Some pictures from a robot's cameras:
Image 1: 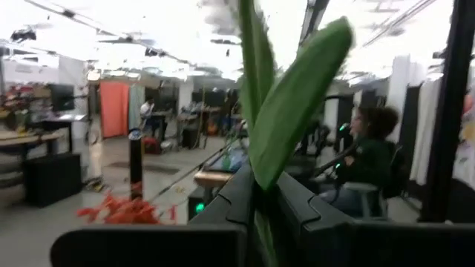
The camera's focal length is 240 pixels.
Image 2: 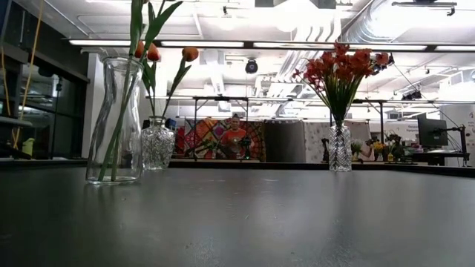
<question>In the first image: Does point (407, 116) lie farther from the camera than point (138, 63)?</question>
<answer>no</answer>
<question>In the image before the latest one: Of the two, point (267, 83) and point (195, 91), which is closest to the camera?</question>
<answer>point (267, 83)</answer>
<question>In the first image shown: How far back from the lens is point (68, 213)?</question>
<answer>~9.1 ft</answer>
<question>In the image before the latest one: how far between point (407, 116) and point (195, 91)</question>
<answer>~13.9 ft</answer>
